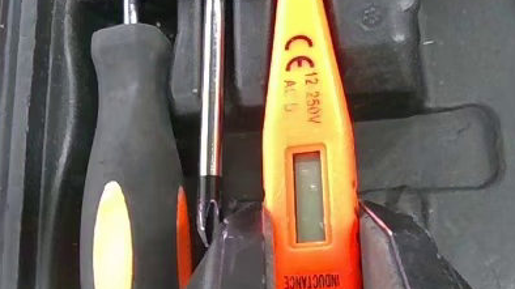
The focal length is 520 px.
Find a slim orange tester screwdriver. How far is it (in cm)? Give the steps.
Pixel: (303, 192)
Edge pixels: (264, 176), (354, 171)
Size in pixels = √((354 - 264)² + (176 - 171)²) = 90 px
Physical size ≈ 1.7 cm
Depth = focal length · physical size / size in pixels = 520 · 1.7 / 90 = 9.8 cm
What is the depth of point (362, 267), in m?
0.090
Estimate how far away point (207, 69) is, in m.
0.118
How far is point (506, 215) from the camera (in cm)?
11.2
